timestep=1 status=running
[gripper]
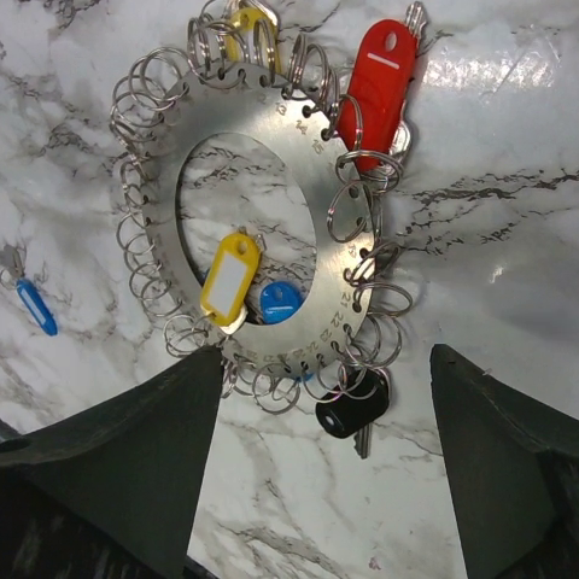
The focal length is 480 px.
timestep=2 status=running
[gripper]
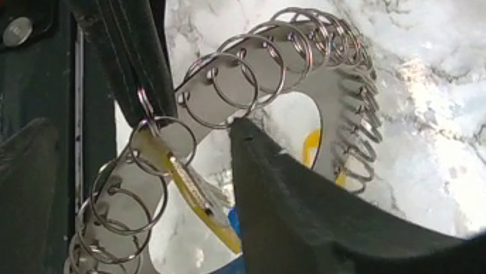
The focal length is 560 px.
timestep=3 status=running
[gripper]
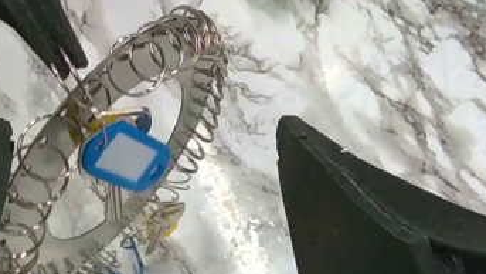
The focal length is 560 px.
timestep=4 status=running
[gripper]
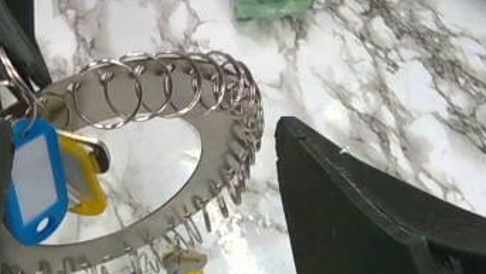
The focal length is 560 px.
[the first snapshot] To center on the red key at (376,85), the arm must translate right.
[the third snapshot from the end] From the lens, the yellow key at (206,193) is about 16 cm away.
